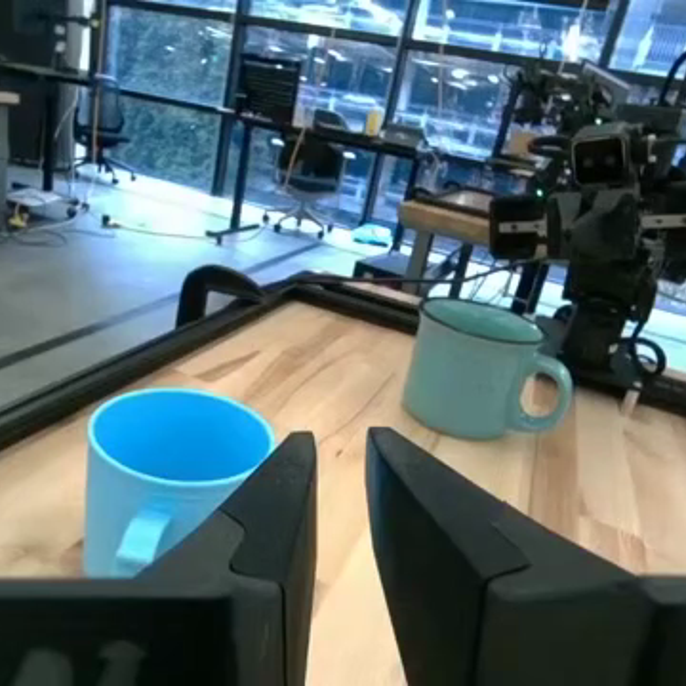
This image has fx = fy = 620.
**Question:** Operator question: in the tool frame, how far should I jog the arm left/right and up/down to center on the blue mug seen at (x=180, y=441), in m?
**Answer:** 0.064 meters to the left; 0.103 meters down.

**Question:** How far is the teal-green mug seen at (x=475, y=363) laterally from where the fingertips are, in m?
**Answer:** 0.148 meters to the right.

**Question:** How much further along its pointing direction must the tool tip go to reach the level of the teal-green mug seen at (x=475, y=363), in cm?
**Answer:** 37.7 centimeters.

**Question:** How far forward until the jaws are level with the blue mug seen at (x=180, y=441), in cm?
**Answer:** 19.6 centimeters.

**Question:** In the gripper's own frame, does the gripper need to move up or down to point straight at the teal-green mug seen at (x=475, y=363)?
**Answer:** Down.

